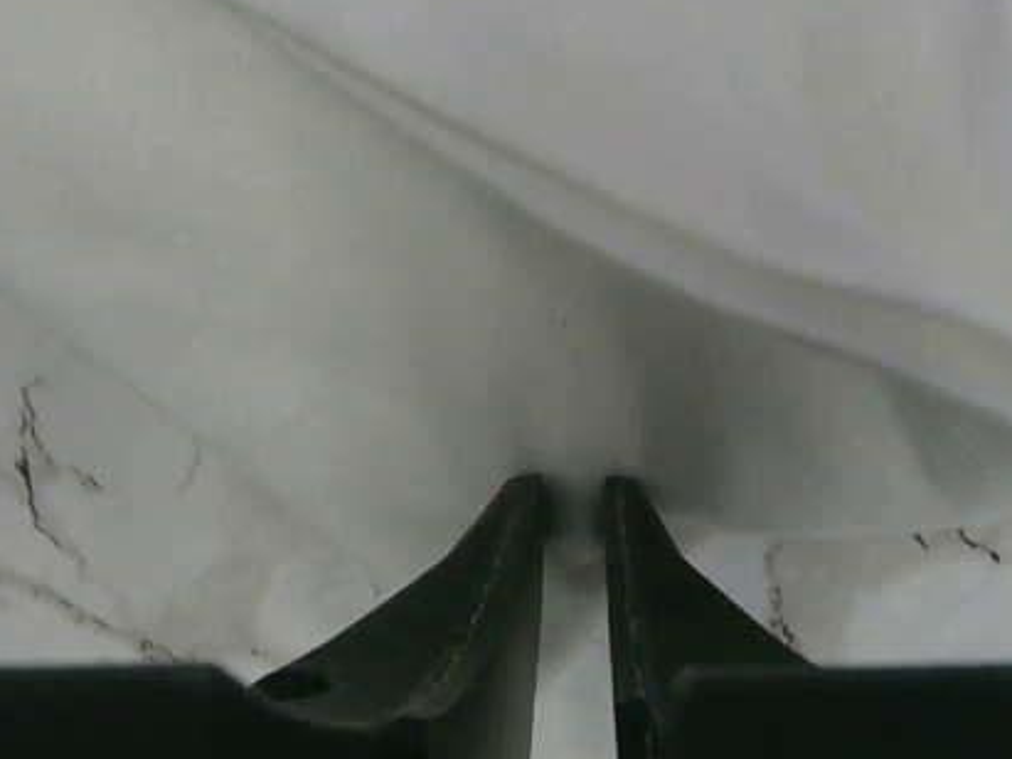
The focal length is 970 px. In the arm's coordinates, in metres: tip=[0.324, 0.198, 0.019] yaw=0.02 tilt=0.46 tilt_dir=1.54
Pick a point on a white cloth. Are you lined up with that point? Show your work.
White cloth: pixel (843, 151)
Going straight down, the gripper lands at: (573, 484)
Offset right in the image ≈ 0.038 m
Offset up in the image ≈ 0.052 m
Image right, in the arm's axes = (cos(yaw), sin(yaw)) = (cos(0.02), sin(0.02)) = (1.000, 0.020)
Image up, in the arm's axes = (-sin(yaw), cos(yaw)) = (-0.020, 1.000)
Move = offset right · image right + offset up · image up = 0.038 · (1.000, 0.020) + 0.052 · (-0.020, 1.000) = (0.037, 0.053) m
Target = tip + move = (0.324, 0.198) + (0.037, 0.053) = (0.361, 0.251) m
Length of the move = √(0.037² + 0.053²) = 0.065 m
Lined up (within 0.02 m)? 0.065 ≥ 0.02, so no
